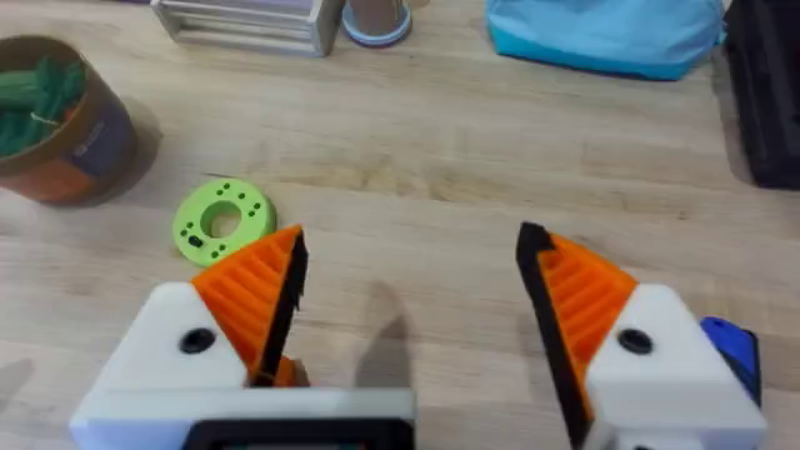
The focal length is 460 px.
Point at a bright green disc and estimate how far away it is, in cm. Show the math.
Location: (220, 221)
Edge pixels: (173, 242), (264, 193)
Size in the image = sqrt((264 - 173)**2 + (242 - 193)**2) = 103 px
True size ~ 9.0 cm
Depth = focal length * true size / size in the image = 460 * 9.0 / 103 = 40.2 cm
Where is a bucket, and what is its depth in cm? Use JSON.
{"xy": [56, 125], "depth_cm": 38.5}
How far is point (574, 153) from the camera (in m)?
0.47
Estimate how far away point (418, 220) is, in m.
0.44
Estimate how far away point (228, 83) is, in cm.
50.9
